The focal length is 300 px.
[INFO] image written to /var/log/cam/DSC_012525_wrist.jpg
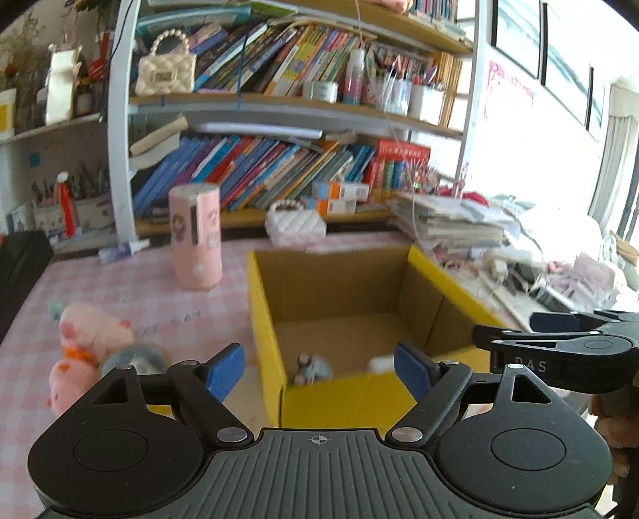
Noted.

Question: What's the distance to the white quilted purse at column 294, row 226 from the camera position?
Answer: 64.9 cm

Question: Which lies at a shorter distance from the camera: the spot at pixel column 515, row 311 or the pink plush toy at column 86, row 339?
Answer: The pink plush toy at column 86, row 339

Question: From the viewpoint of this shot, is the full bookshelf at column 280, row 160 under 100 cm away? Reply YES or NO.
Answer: YES

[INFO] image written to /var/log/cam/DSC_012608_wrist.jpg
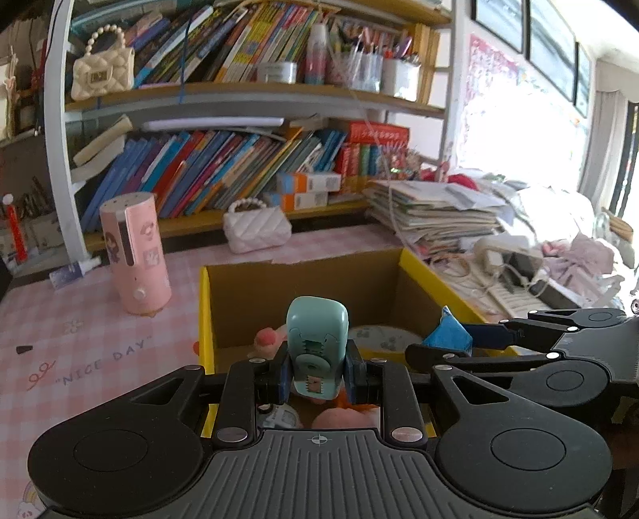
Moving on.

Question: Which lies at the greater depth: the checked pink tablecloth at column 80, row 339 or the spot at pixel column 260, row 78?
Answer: The spot at pixel column 260, row 78

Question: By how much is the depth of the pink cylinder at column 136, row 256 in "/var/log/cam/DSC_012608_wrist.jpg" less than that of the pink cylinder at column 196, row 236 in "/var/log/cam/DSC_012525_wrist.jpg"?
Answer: 8.5 cm

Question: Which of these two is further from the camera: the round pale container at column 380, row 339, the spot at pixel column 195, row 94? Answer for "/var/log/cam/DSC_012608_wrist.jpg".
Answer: The spot at pixel column 195, row 94

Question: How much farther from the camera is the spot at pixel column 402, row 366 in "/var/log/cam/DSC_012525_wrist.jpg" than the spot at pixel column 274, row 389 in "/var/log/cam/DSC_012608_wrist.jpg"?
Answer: 3.5 cm

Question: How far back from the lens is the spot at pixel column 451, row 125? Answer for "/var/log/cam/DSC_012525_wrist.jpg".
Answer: 82.5 cm

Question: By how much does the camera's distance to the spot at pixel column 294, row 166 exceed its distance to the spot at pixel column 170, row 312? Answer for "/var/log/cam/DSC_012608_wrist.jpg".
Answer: 28.5 cm

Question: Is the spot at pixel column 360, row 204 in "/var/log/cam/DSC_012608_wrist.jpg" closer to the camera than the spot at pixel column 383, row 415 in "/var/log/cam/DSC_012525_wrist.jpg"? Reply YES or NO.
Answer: NO

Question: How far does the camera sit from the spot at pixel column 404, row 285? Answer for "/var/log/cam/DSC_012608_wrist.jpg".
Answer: 36.1 cm

